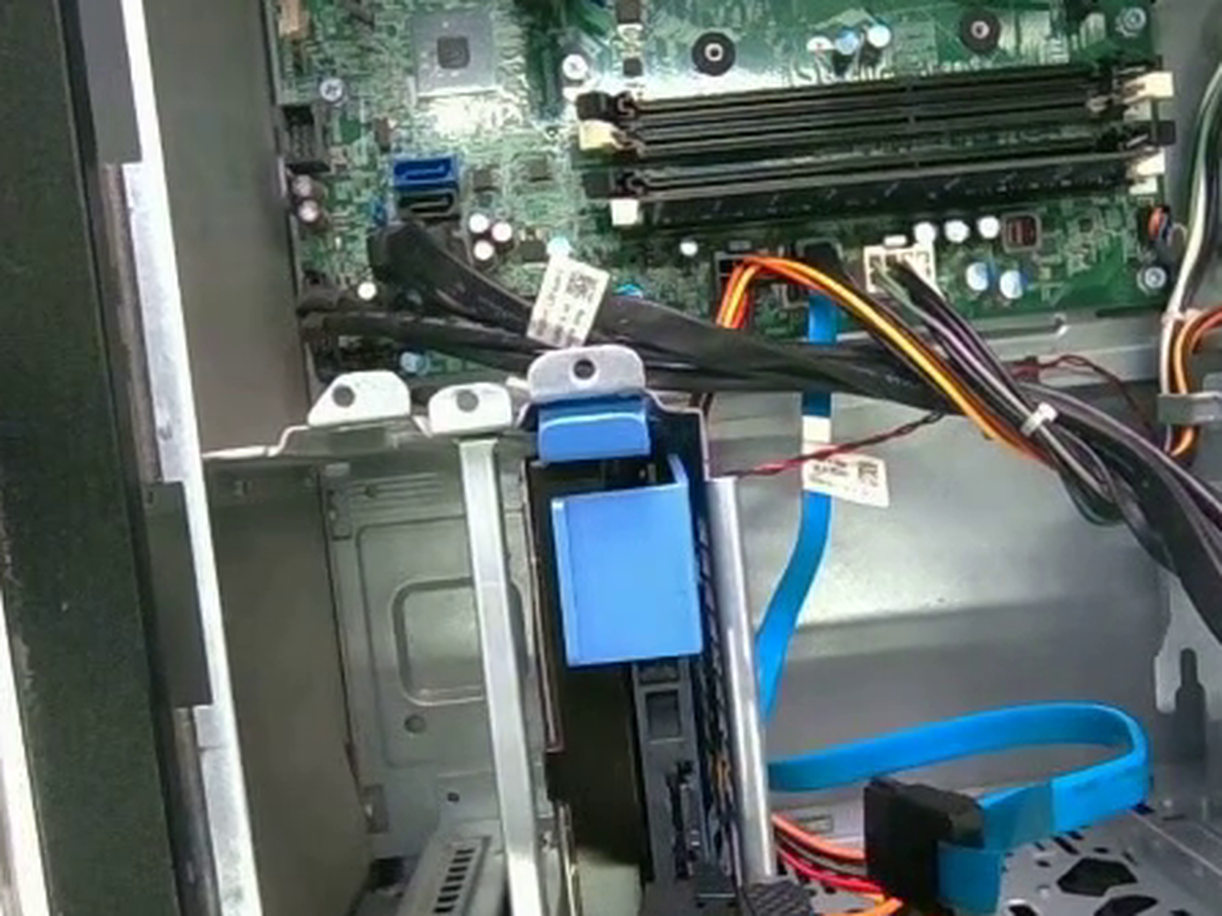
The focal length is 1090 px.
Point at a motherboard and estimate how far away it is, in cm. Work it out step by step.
Pixel: (646, 64)
Endpoints: (277, 83), (1155, 83)
Apparent span = 1155 - 277 = 878 px
Physical span ≈ 23.7 cm
Depth = focal length · physical span / apparent span = 1090 · 23.7 / 878 = 29.4 cm
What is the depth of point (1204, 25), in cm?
31.3
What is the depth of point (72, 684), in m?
0.147
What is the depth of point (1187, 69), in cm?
31.3
